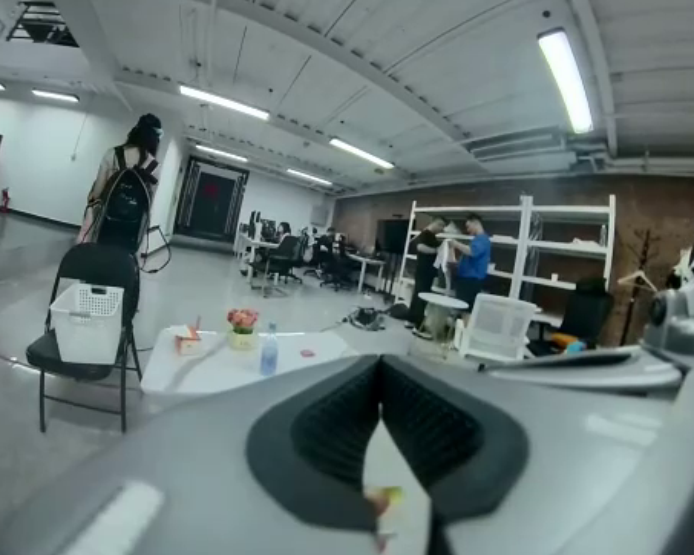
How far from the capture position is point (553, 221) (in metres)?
2.356

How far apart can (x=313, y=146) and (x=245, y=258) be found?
2722mm

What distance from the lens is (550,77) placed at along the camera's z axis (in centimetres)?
112.7

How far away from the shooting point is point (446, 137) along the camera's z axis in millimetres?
2502

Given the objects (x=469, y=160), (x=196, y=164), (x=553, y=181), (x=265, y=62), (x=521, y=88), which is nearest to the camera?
(x=521, y=88)

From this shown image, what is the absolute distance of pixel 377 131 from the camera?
3165 millimetres

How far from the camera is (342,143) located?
3.098 metres

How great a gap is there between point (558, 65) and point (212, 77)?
12.503 feet

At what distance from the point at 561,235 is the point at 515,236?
66.9cm

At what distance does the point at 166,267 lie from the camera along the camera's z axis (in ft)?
11.554

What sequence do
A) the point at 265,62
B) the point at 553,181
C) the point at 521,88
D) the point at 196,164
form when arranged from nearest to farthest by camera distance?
1. the point at 521,88
2. the point at 265,62
3. the point at 553,181
4. the point at 196,164

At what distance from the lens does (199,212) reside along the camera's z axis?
494.8 cm

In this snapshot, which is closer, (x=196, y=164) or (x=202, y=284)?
(x=202, y=284)

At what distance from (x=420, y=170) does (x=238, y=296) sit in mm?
4202

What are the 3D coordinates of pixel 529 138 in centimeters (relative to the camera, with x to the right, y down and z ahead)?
(223.2, -165.6, 199.2)

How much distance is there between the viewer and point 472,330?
160.1cm

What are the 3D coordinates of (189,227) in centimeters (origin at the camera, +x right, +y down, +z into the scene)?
(-377.7, -106.2, 494.1)

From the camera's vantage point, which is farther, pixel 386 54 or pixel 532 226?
pixel 532 226

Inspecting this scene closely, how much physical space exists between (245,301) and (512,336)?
3.031 m

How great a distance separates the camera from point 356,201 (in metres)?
6.143

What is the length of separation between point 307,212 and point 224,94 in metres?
3.262

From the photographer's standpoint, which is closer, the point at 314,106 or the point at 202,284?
the point at 314,106

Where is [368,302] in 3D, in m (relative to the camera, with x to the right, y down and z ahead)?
(0.392, 0.475, 4.288)
